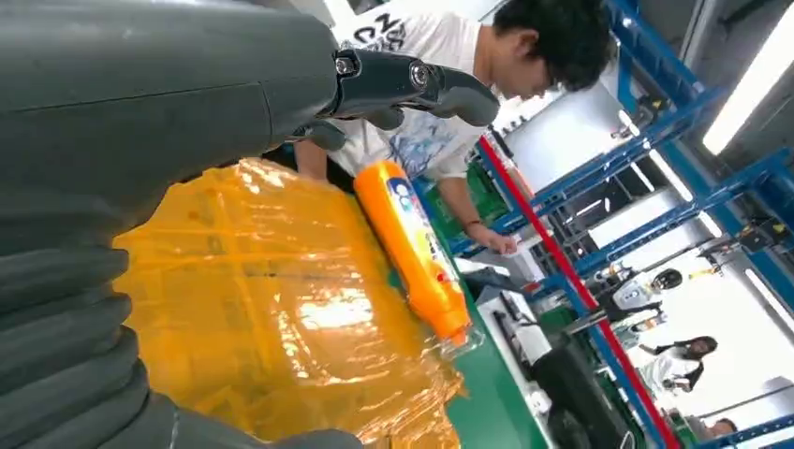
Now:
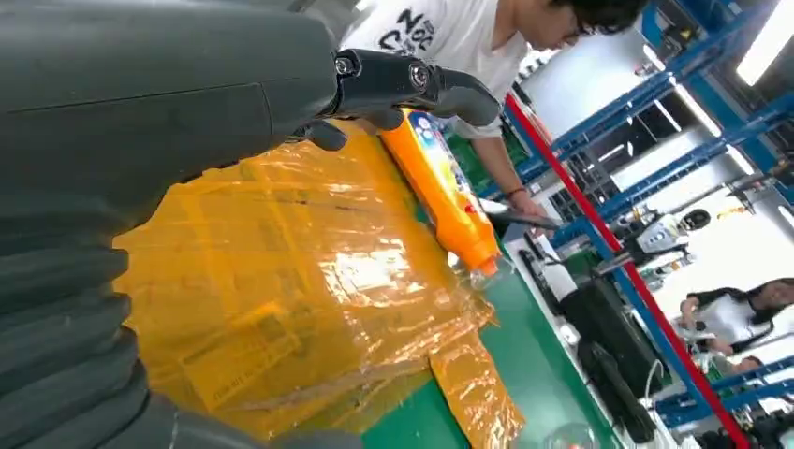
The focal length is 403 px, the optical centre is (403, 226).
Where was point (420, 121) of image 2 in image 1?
[399, 188]
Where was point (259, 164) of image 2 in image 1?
[233, 235]
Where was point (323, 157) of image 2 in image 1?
[298, 224]
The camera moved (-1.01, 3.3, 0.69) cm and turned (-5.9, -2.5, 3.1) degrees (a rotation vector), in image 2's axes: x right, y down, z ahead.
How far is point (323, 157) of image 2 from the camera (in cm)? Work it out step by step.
Same point in image 1: (298, 224)
Lens distortion: small
Corrected for the turn = (298, 224) rotated by (5.9, 2.5, -3.1) degrees = (315, 188)
Disparity in y = 188 - 157 = 31 px
Pixels from centre = 188 - 226 = -38 px
Depth = (focal length × move down - pixels from centre × move ahead) / disparity = (403 × 3.3 - (-38) × 0.69) / 31 = (1329.9 - (-26.22)) / 31 = 1356.12 / 31 = 43.7 cm
